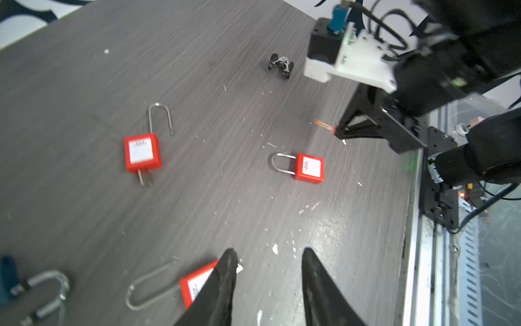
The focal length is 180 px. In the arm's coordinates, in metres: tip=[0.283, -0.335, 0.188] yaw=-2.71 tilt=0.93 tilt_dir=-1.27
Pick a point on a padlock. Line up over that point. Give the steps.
Padlock: pixel (308, 172)
Spot straight below the gripper: (243, 254)
Offset right in the image ≈ 0.097 m
Offset up in the image ≈ 0.108 m
Image right, in the arm's axes = (cos(yaw), sin(yaw)) = (cos(-2.71), sin(-2.71)) = (-0.908, -0.418)
Image up, in the arm's axes = (-sin(yaw), cos(yaw)) = (0.418, -0.908)
Move = offset right × image right + offset up × image up = 0.097 × (-0.908, -0.418) + 0.108 × (0.418, -0.908) = (-0.043, -0.139) m
Goal = tip + move = (0.283, -0.335) + (-0.043, -0.139) = (0.240, -0.474) m
Length of the move = √((-0.043)² + (-0.139)²) = 0.145 m
Lined up before the move (within 0.02 m)? 0.145 ≥ 0.02, so no
